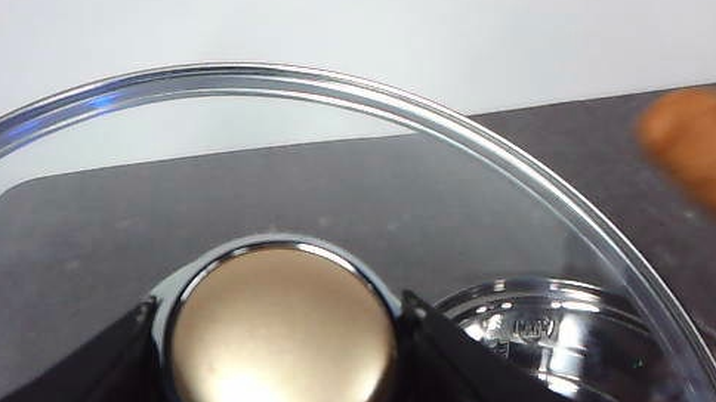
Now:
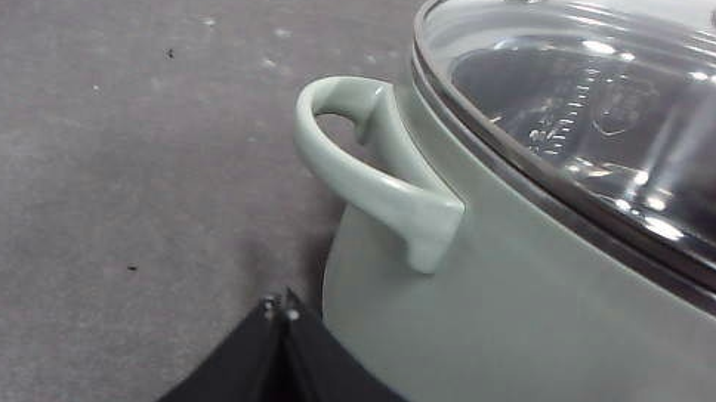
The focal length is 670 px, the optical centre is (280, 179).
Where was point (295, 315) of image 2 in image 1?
on the gripper
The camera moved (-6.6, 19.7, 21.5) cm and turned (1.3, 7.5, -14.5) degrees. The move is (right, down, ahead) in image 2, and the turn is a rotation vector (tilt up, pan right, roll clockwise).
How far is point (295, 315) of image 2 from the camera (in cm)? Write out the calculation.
Same point in image 1: it moves with the camera, so can't triangulate
Depth by eye ≈ 11.8 cm
